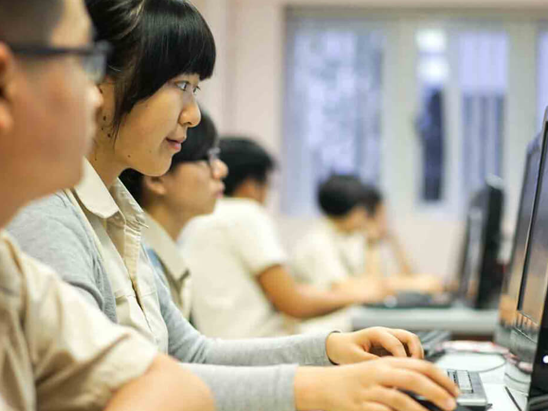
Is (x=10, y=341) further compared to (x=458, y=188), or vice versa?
(x=458, y=188)

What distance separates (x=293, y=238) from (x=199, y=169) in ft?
10.6

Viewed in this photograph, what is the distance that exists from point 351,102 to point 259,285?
2.57 m

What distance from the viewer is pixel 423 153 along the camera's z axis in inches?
217

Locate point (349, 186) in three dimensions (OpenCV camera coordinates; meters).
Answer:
(0.39, -0.10, 4.90)

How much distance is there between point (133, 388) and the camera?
93 centimetres

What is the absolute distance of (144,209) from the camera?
2.41m

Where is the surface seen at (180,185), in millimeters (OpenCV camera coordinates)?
(-241, -51, 2389)

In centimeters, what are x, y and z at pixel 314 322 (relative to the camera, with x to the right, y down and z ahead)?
(18, 52, 416)

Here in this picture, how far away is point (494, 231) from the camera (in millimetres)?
2969

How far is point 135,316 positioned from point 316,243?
10.4 ft

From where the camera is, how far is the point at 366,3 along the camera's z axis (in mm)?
5490

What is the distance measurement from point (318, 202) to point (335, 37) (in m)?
1.12

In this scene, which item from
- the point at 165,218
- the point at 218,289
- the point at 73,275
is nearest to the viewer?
the point at 73,275

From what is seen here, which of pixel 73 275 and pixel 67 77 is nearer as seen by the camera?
pixel 67 77

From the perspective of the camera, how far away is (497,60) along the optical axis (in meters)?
5.46

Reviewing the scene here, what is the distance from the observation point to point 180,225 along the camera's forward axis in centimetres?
249

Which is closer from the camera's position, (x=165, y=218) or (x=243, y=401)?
(x=243, y=401)

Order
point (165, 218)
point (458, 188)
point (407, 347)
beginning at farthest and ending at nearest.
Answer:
point (458, 188)
point (165, 218)
point (407, 347)

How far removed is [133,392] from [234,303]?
7.33 ft

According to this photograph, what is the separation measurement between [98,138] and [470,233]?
8.42 ft

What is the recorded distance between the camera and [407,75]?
5.50 metres

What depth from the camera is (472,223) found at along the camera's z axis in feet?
12.4
